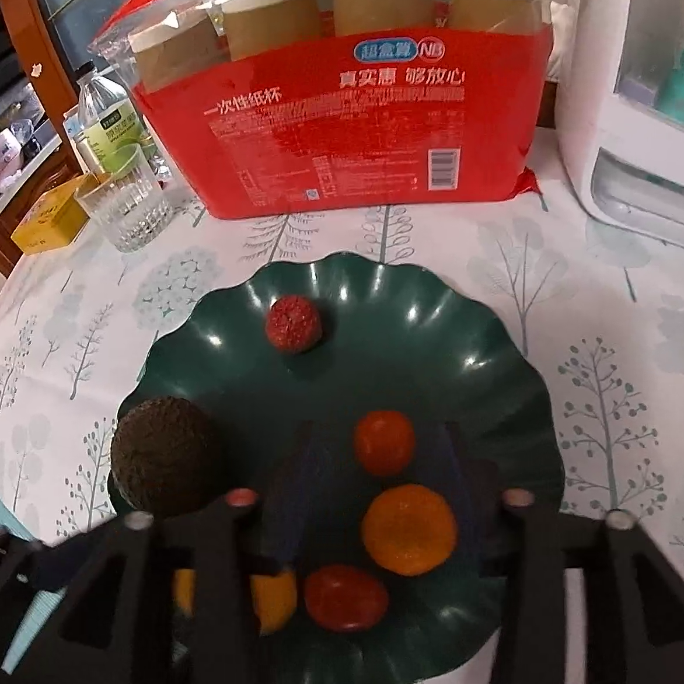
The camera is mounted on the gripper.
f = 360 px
### Can you estimate how wide the small red-orange fruit near (384, 441) actually is? Answer in centimeters.
around 2.8 centimetres

### How much is the width of the red lychee? Answer in centimeters.
around 3.3 centimetres

### The yellow-orange fruit near (275, 600) is how far from the camera? Answer in centimeters.
around 11.0 centimetres

### Compute the depth of the red tomato in camera coordinates. Answer in centimeters.
around 11.8 centimetres

### Ranking the dark green wavy plate and the small red-orange fruit near (384, 441) by distance from the camera, which comes out farther?
the dark green wavy plate

